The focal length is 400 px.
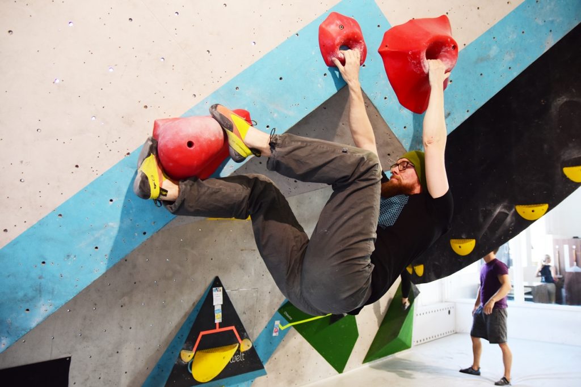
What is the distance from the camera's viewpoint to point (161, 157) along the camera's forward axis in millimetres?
1321

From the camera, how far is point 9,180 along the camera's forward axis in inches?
52.3

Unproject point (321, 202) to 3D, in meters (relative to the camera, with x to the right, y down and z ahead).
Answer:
(0.25, 0.07, 3.20)

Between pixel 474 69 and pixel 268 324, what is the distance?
212 centimetres

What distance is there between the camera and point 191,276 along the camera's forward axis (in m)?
2.44

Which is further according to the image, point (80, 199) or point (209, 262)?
point (209, 262)

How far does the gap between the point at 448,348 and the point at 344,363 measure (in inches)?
73.7

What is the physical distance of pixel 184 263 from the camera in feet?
7.93

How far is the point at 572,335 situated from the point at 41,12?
627 cm

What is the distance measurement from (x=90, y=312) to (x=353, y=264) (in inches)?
59.9

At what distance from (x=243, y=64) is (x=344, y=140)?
90 cm

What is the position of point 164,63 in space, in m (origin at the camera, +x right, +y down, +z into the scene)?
(-0.48, -0.50, 1.51)

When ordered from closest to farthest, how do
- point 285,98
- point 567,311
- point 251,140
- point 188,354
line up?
1. point 251,140
2. point 285,98
3. point 188,354
4. point 567,311

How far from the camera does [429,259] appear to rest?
2.79m

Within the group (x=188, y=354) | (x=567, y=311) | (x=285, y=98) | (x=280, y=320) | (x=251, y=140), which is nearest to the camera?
(x=251, y=140)

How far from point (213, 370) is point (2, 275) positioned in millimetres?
1475

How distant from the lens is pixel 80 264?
1.41m

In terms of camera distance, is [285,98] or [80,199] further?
[285,98]

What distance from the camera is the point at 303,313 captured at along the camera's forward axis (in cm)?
313

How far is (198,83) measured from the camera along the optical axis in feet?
5.08

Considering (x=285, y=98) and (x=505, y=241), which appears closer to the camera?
(x=285, y=98)

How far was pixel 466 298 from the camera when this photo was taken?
6109mm

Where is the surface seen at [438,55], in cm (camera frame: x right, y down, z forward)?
(69, -65, 185)
